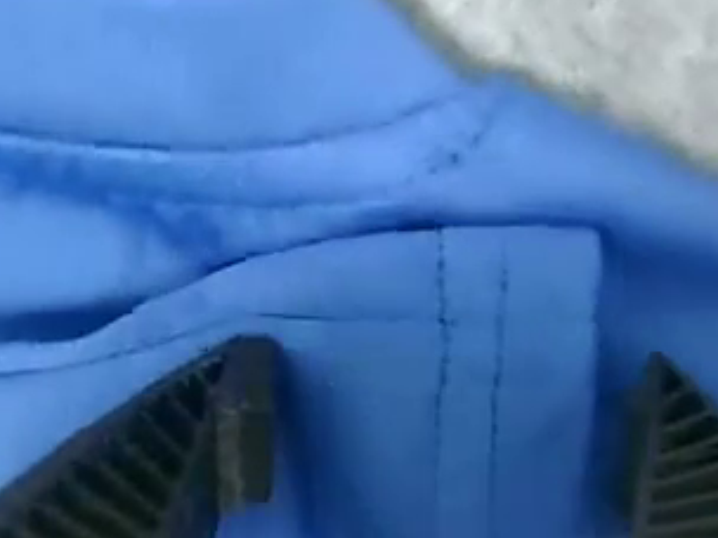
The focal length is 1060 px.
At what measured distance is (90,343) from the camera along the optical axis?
0.412ft

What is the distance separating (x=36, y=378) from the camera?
0.414 ft

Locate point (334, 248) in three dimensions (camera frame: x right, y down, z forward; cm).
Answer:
(-0.3, -0.2, 12.3)

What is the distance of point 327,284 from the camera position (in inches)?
4.87

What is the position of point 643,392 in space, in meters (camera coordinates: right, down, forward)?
(0.032, 0.014, 0.121)

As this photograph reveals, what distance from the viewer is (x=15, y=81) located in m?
0.11

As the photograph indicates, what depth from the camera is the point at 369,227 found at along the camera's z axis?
0.404 ft

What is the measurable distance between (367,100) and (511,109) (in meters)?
0.02

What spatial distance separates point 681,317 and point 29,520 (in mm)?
77

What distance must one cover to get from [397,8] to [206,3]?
22mm

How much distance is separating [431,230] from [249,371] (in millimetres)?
26

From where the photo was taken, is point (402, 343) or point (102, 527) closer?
point (102, 527)

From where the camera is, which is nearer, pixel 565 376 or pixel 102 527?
pixel 102 527

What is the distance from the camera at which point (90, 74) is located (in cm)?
11.5

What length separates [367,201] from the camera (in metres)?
0.12

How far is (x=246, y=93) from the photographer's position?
11.6cm

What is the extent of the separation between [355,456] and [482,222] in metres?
0.03

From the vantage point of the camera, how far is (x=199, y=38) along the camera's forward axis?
11.5 cm

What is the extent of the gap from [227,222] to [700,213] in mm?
54

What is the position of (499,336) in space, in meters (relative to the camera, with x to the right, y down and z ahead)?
(0.016, 0.008, 0.125)

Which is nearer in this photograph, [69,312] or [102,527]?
[102,527]
